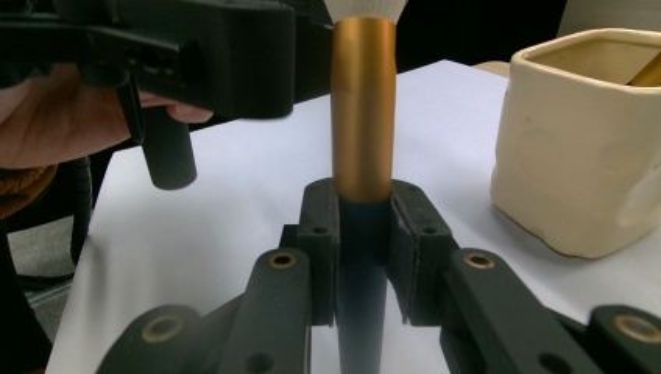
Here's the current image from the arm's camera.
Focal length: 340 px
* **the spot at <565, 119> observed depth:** 7 in
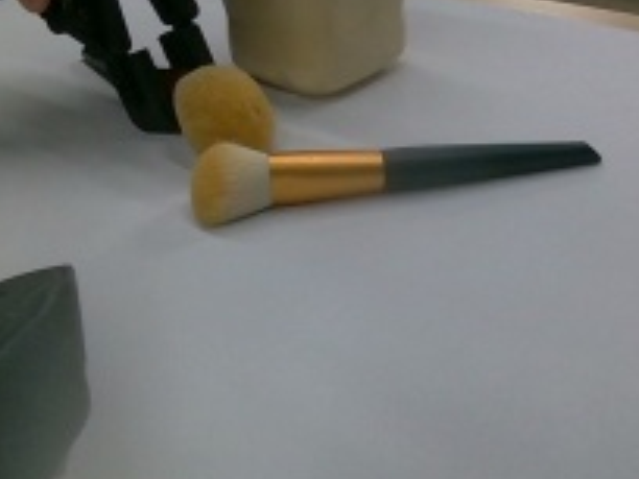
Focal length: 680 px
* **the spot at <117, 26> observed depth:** 12 in
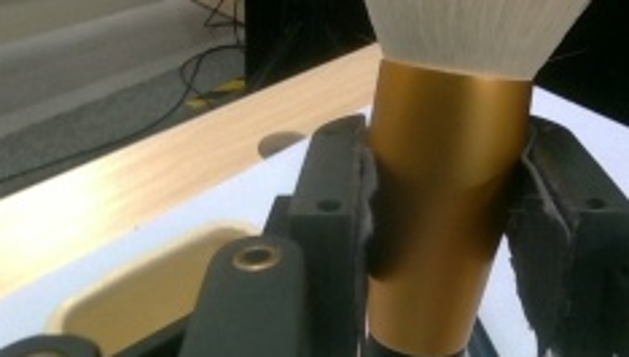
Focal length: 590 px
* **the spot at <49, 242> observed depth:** 16 in
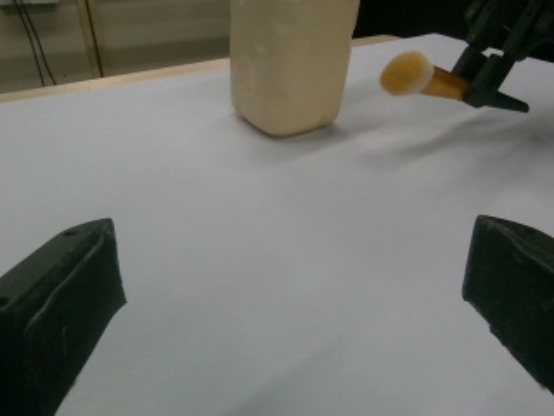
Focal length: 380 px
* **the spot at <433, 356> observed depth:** 7 in
